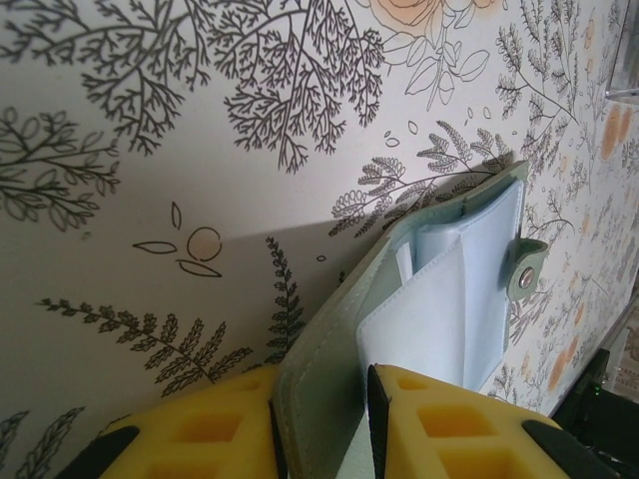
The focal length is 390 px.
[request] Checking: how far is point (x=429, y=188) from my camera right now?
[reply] 13.0 cm
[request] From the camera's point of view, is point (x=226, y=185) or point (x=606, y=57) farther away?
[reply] point (x=606, y=57)
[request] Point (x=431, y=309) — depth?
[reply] 12.2 cm
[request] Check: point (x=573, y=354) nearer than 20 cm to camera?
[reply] no
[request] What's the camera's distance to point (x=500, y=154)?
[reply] 16.1 cm
